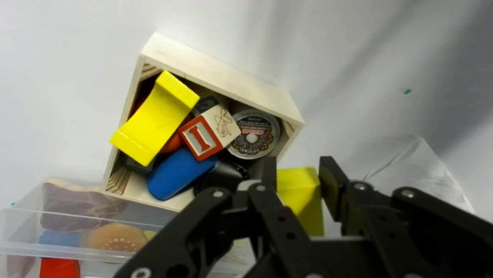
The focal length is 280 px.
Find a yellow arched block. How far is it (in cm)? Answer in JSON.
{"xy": [156, 119], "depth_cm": 20.4}
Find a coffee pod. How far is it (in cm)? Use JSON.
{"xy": [252, 135], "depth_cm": 24.3}
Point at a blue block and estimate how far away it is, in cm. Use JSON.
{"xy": [178, 173], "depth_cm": 23.8}
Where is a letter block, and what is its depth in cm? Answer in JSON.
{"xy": [200, 139], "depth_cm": 21.7}
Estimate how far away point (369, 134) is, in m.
0.315
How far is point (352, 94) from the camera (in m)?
0.285
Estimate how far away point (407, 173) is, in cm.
35.0
